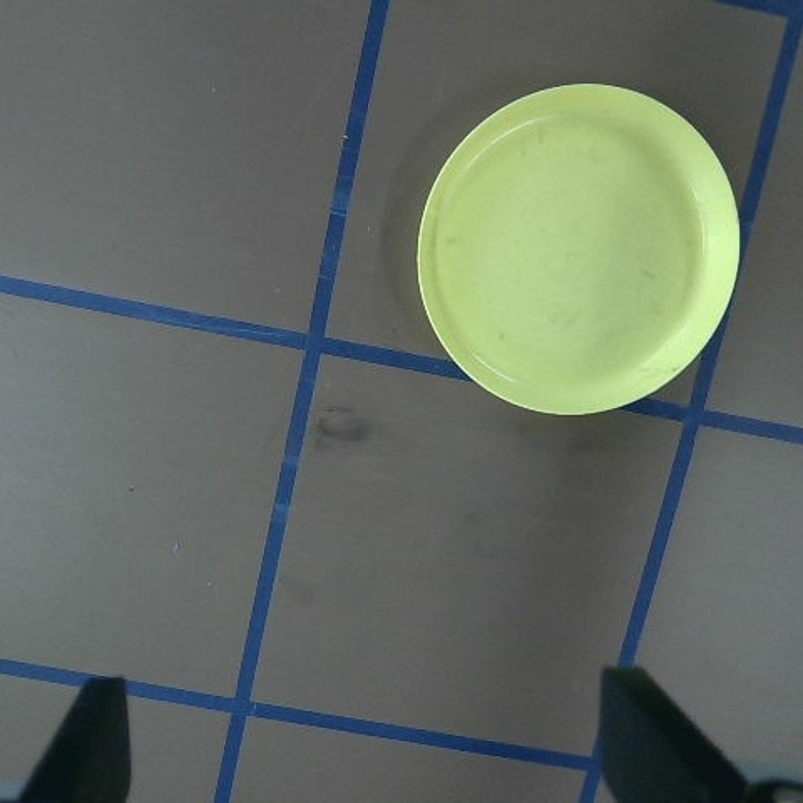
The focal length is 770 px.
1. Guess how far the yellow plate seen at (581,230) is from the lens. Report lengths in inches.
17.8 in.
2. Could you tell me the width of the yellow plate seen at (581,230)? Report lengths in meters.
0.184 m.
